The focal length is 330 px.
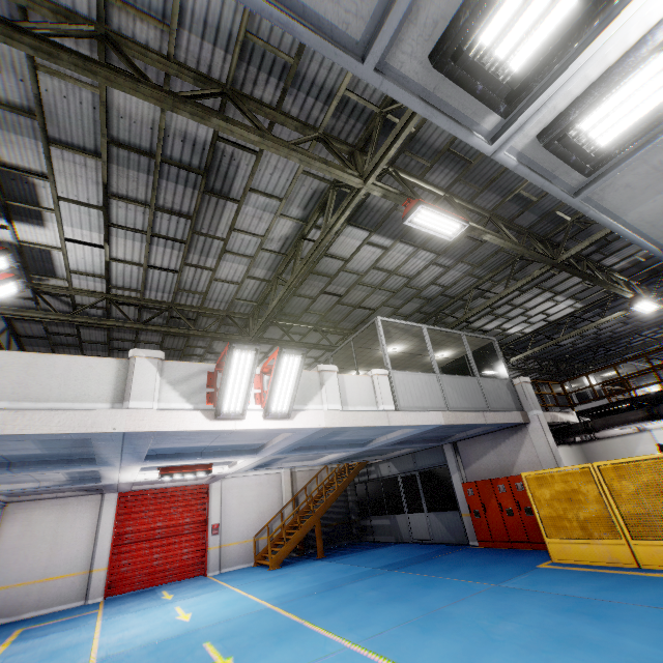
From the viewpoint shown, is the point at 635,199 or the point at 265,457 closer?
the point at 635,199

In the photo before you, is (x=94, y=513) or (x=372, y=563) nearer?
(x=372, y=563)

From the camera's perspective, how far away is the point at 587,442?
19344 mm

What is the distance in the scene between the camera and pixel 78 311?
1010 centimetres

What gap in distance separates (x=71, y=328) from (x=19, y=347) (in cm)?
238

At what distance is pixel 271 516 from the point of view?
17.2 meters

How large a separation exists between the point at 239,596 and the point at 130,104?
43.3 feet

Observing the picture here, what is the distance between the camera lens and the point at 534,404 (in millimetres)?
11953

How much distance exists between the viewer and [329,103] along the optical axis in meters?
6.51

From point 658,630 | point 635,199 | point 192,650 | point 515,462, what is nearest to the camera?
point 635,199

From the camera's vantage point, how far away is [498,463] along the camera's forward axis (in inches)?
500

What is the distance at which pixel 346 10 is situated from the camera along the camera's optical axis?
4.97 feet

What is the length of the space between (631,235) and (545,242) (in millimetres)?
8974

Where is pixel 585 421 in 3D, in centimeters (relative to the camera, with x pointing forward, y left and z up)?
(1307, -1003, -353)

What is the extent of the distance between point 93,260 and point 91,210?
1965 mm

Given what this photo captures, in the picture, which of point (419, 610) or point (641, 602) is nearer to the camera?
point (641, 602)

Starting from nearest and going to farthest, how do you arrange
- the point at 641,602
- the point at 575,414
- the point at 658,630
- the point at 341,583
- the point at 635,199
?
the point at 635,199, the point at 658,630, the point at 641,602, the point at 341,583, the point at 575,414

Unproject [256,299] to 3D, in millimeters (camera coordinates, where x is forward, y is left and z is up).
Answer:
(12250, 2775, 1168)

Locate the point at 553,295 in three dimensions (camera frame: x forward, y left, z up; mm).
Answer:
(15102, -10123, 1628)

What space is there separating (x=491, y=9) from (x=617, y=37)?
779 mm

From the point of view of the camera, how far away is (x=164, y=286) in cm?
1085

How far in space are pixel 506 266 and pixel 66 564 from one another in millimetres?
20199

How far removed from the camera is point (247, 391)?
6.71m
